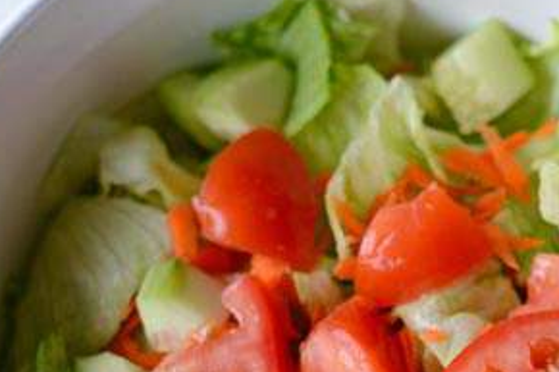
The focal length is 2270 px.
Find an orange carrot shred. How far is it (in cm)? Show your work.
Pixel: (505, 164)
Edges: (484, 126), (529, 199)
Apparent span = √((529 - 484)² + (199 - 126)²) = 86 px
Actual span ≈ 1.6 cm
Distance = focal length × actual span / apparent span = 2270 × 1.6 / 86 = 42.2 cm
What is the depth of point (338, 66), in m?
0.437
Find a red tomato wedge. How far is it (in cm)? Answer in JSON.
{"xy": [241, 363], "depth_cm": 41.7}
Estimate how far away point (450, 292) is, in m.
0.421
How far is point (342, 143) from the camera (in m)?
0.443
